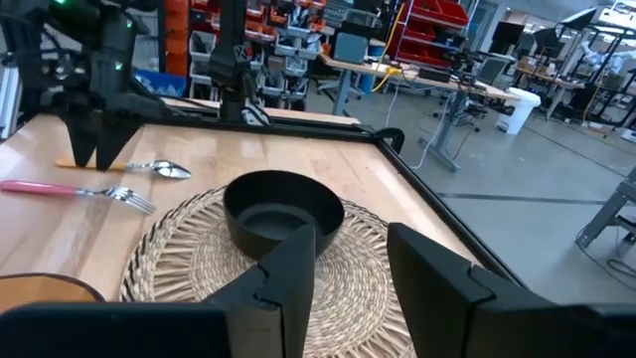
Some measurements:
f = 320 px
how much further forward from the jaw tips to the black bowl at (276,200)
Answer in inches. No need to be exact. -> 14 inches
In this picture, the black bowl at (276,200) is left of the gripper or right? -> Left
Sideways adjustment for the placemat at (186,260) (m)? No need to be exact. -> Left: 0.17 metres
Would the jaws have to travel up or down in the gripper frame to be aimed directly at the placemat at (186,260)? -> Down
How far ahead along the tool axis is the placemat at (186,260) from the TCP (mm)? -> 227 millimetres
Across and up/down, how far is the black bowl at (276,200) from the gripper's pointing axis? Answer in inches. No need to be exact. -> Left: 3 inches and down: 6 inches
